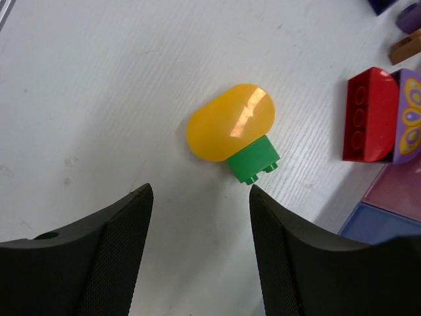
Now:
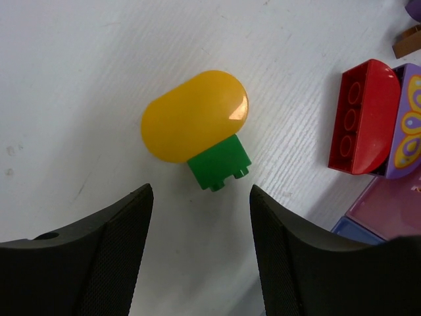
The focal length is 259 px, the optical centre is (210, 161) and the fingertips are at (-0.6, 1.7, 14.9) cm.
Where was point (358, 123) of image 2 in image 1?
[365, 120]
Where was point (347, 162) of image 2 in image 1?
[359, 154]
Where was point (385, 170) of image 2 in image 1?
[392, 158]
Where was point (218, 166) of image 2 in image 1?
[252, 163]
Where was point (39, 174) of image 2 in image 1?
[92, 181]
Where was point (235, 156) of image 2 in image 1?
[265, 153]
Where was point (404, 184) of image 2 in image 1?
[410, 169]
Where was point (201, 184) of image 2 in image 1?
[239, 179]
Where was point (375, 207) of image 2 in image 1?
[387, 191]
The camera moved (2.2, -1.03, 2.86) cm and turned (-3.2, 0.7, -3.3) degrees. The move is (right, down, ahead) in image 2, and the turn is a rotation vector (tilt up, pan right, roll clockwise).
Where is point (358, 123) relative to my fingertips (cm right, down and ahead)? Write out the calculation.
Match in image 1: (365, 120)
Lens distortion: small
Corrected for the turn = (365, 120) rotated by (3.2, -0.7, 3.3) degrees = (365, 114)
Parallax in y = 114 - 123 = -9 px, too small to triangulate
Depth ≈ 14.8 cm
Right of the camera = (x - centre x) · depth / focal length = (358 - 210) · 14.8 / 259 = 8.5 cm
Down from the camera = (y - centre y) · depth / focal length = (123 - 161) · 14.8 / 259 = -2.2 cm
From the fingertips = (right, down, depth) - fingertips = (8.5, -2.2, 14.8) - (-0.6, 1.7, 14.9) = (9.1, -3.9, -0.1) cm
Would the fingertips close on that exact spot? no
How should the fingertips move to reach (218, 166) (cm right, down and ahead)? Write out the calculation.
Match in image 1: (252, 163)
Lens distortion: small
Corrected for the turn = (252, 163) rotated by (3.2, -0.7, 3.3) degrees = (249, 151)
Parallax in x = 249 - 218 = 31 px
Pixels from centre = 249 - 210 = 39 px
Depth = (focal length · move right - pixels from centre · move ahead) / parallax = (259 · 2.2 - 39 · 2.86) / 31 = (569.8 - 111.54) / 31 = 458.26 / 31 = 14.8 cm
Right of the camera = (x - centre x) · depth / focal length = (218 - 210) · 14.8 / 259 = 0.5 cm
Down from the camera = (y - centre y) · depth / focal length = (166 - 161) · 14.8 / 259 = 0.3 cm
From the fingertips = (right, down, depth) - fingertips = (0.5, 0.3, 14.8) - (-0.6, 1.7, 14.9) = (1.1, -1.4, -0.1) cm
Would the fingertips close on that exact spot? maybe
